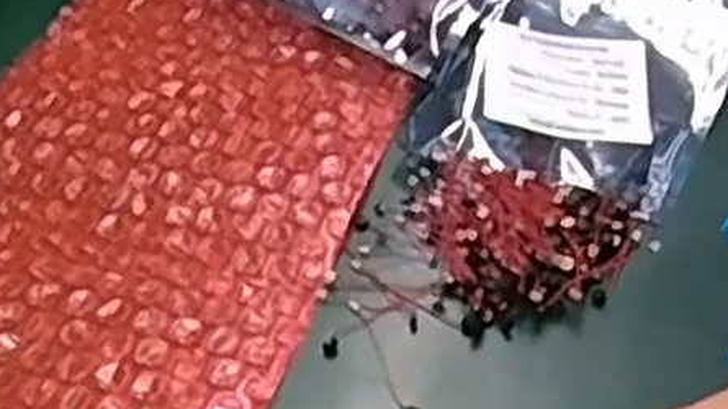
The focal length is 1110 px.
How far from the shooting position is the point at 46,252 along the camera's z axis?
364mm

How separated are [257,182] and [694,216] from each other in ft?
0.475

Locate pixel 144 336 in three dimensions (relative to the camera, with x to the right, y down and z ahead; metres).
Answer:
(-0.063, 0.039, 0.339)

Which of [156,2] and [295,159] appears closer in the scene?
[295,159]

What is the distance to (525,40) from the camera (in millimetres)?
398

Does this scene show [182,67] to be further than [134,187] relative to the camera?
Yes

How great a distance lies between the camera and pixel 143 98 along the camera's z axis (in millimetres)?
405

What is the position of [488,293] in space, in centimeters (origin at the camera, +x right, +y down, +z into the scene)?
(3.8, 2.7, 33.5)

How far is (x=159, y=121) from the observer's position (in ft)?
1.297

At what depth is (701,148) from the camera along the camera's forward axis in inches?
14.87

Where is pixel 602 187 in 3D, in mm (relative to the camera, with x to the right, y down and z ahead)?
(79, -6, 363)

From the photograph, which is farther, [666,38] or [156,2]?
[156,2]

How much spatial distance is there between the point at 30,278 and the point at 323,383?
0.320 ft

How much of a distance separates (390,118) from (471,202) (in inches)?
2.27

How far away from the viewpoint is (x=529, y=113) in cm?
37.8

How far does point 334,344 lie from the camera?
1.101ft

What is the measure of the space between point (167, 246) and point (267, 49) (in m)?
0.095

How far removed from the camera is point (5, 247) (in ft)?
1.205

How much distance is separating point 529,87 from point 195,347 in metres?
0.143

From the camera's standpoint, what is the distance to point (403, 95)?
402mm

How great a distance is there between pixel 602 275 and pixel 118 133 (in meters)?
0.172
